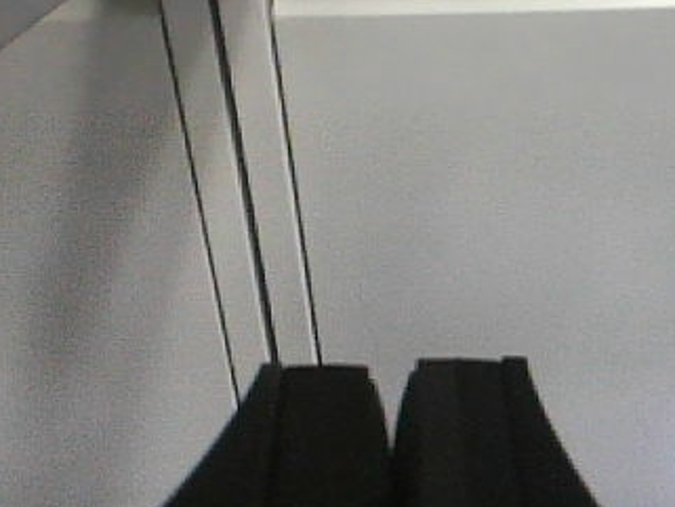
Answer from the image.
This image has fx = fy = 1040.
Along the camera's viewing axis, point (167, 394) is fifty-three centimetres out.
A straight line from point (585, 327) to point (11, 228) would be twenty-seven centimetres long.
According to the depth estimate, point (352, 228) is forty-six centimetres from the camera.
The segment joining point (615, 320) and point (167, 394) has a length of twenty-two centimetres.
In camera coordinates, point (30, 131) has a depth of forty-six centimetres.
